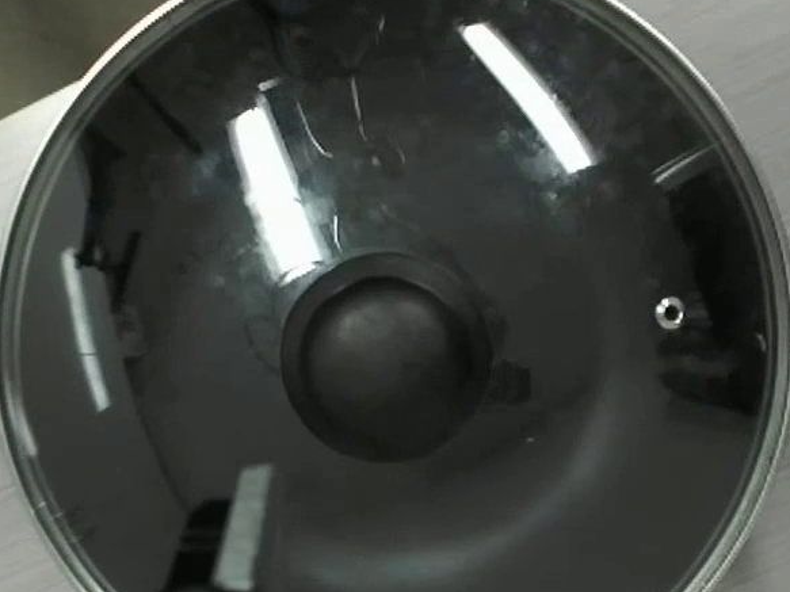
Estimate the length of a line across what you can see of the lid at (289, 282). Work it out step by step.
Real size ≈ 25.3 cm
Opposite edges: (20, 213), (783, 411)
Apparent size = √((783 - 20)² + (411 - 213)²) = 788 px
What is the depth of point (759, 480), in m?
0.307
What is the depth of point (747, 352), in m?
0.311
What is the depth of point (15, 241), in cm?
33.0
